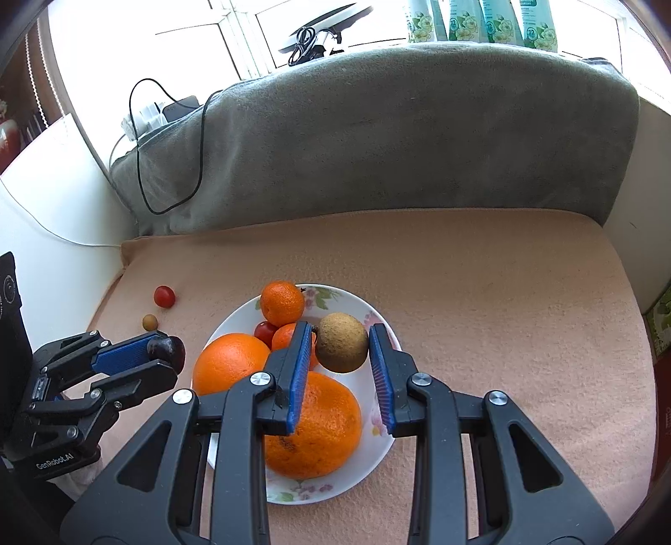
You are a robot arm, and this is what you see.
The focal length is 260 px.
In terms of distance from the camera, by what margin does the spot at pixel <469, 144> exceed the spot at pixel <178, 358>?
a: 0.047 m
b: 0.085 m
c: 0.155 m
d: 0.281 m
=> b
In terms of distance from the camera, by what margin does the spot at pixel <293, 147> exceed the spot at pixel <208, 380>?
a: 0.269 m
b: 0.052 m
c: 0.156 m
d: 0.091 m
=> d
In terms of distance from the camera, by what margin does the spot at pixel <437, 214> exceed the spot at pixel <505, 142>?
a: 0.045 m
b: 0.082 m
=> b
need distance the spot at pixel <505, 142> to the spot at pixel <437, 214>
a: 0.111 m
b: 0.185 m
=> a
